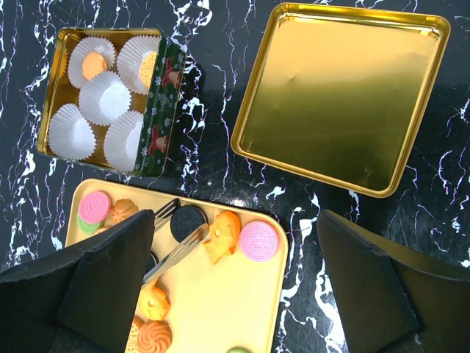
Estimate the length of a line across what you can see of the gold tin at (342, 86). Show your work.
Actual size ≈ 18.0 cm
Opposite edges: (256, 59), (423, 113)
Size in the image = sqrt((423 - 256)^2 + (113 - 59)^2) = 176 px
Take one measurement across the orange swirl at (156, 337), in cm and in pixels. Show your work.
Actual size ≈ 4.0 cm
Opposite edges: (137, 337), (171, 337)
Size in the image = 171 - 137 = 34 px
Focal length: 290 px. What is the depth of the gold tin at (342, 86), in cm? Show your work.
Depth = focal length * actual size / size in the image = 290 * 18.0 / 176 = 29.7 cm
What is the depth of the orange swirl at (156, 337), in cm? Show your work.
Depth = focal length * actual size / size in the image = 290 * 4.0 / 34 = 34.1 cm
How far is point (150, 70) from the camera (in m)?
0.350
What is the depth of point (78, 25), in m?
0.437
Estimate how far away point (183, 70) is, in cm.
36.3
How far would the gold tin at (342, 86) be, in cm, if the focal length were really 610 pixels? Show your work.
Depth = focal length * actual size / size in the image = 610 * 18.0 / 176 = 62.4 cm
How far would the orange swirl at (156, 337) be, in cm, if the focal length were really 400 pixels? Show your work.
Depth = focal length * actual size / size in the image = 400 * 4.0 / 34 = 47.1 cm
